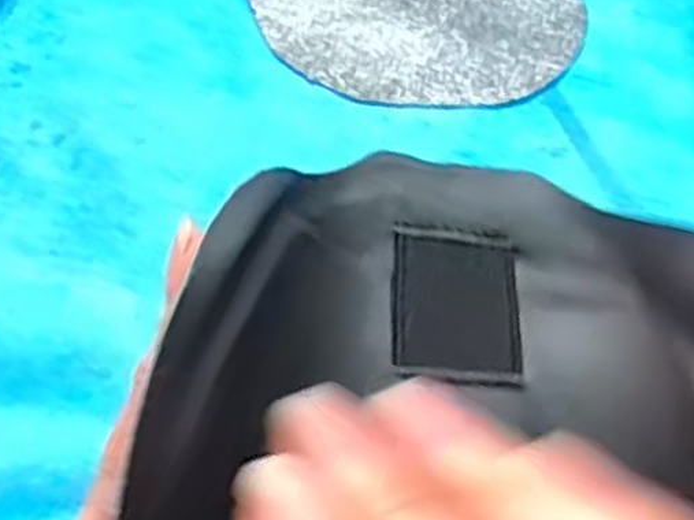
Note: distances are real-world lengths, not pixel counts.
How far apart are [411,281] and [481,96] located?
20.5 cm

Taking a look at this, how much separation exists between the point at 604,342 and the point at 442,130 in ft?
0.645

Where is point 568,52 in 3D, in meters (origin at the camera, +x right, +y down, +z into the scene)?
(0.095, -0.089, 0.404)

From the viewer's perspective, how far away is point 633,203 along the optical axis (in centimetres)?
35.2

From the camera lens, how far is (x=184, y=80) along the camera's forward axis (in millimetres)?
386

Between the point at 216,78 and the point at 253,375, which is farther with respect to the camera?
the point at 216,78

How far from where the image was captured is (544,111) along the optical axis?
15.07 inches

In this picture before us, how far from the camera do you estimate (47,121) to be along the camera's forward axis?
1.202ft

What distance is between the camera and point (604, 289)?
0.194 m

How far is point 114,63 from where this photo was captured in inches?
15.29

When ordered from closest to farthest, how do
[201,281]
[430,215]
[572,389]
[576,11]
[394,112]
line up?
[201,281] → [572,389] → [430,215] → [394,112] → [576,11]

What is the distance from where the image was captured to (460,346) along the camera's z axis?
19.0 cm

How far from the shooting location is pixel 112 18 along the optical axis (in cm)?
40.6

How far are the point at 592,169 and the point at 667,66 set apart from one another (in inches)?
3.10

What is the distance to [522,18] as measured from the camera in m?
0.413

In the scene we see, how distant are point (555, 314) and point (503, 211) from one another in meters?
0.026

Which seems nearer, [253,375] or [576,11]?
[253,375]

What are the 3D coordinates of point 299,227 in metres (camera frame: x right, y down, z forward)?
(-0.009, -0.006, 0.174)

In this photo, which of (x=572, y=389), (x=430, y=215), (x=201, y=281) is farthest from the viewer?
(x=430, y=215)

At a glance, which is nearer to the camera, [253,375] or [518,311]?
[253,375]

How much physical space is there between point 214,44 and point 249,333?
26.3 centimetres

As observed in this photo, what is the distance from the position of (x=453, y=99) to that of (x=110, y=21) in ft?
0.486

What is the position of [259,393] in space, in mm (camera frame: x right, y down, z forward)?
(-14, 22, 156)
